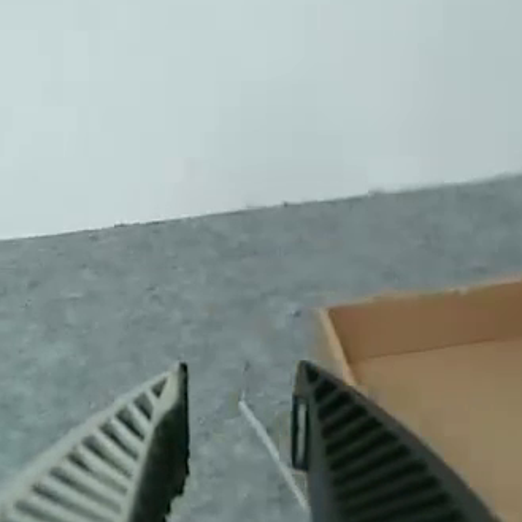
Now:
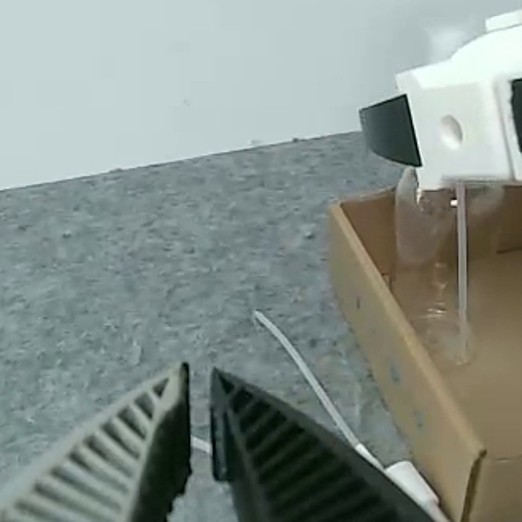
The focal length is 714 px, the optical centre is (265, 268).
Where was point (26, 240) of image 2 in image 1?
[37, 299]
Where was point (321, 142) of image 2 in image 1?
[309, 208]
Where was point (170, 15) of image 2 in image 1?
[177, 89]
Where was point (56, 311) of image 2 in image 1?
[67, 379]
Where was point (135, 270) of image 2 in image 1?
[139, 339]
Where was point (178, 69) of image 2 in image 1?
[181, 135]
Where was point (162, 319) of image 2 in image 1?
hidden
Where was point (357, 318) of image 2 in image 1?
hidden
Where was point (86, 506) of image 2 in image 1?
on the gripper
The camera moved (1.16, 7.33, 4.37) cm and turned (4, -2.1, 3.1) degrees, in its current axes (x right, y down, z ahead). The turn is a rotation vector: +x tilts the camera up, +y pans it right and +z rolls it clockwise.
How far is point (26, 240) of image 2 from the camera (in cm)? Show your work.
Match in image 1: (37, 299)
Lens distortion: small
Without the rotation = (37, 299) rotated by (-4, 2.1, -3.1) degrees = (68, 360)
Disparity in y = 360 - 240 = 120 px
Pixels from centre = 360 - 268 = 92 px
Depth = (focal length * move down - pixels from centre * move ahead) / disparity = (714 * 7.33 - 92 * 4.37) / 120 = (5233.62 - 402.04) / 120 = 4831.58 / 120 = 40.3 cm
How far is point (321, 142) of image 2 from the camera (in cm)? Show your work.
Match in image 1: (309, 208)
Lens distortion: small
Without the rotation = (309, 208) rotated by (-4, 2.1, -3.1) degrees = (333, 255)
Disparity in y = 255 - 142 = 113 px
Pixels from centre = 255 - 268 = -13 px
Depth = (focal length * move down - pixels from centre * move ahead) / disparity = (714 * 7.33 - (-13) * 4.37) / 113 = (5233.62 - (-56.81)) / 113 = 5290.43 / 113 = 46.8 cm
